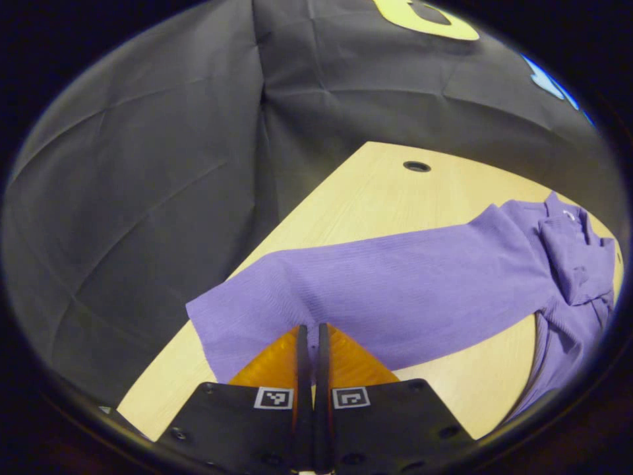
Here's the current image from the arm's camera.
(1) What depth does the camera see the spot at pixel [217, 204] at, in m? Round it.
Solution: roughly 0.62 m
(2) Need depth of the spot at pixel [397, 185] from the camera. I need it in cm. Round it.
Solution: roughly 31 cm
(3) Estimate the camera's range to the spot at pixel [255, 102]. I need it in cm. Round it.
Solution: roughly 60 cm
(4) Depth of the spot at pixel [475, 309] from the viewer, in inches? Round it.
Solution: roughly 5 in
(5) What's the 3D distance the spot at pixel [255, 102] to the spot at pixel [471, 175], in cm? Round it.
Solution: roughly 74 cm
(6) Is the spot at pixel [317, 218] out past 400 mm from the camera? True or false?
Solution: false
